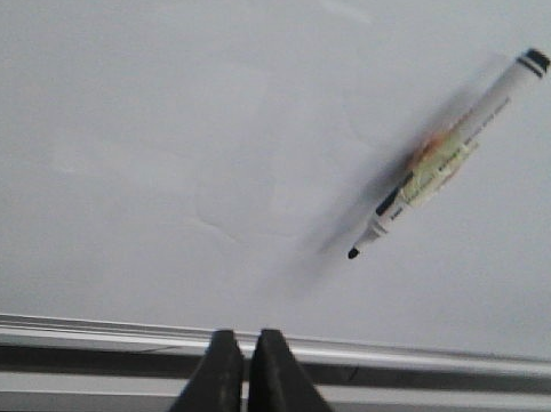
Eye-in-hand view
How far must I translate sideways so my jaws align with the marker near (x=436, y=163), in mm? Right by 96 millimeters
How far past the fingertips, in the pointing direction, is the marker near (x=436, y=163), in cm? 17.6 centimeters
